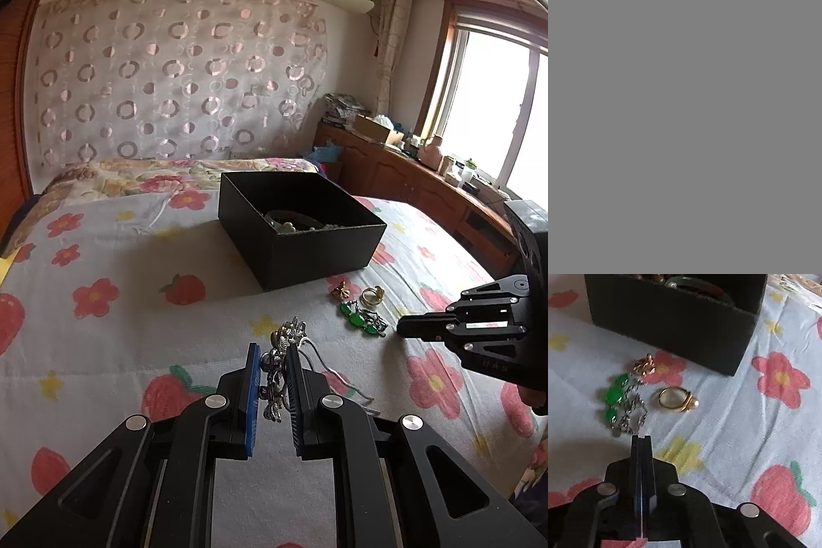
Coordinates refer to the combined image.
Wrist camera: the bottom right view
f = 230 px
Is the separation between the small gold flower brooch located at (x=645, y=364) and the camera under 0.2 metres? Reply YES or NO. YES
The black box located at (x=676, y=313) closer than 0.069 metres to the lens? Reply YES or NO. NO
Is the camera more than 0.09 metres away from the flowered bedspread located at (x=811, y=425)? Reply YES or NO. YES
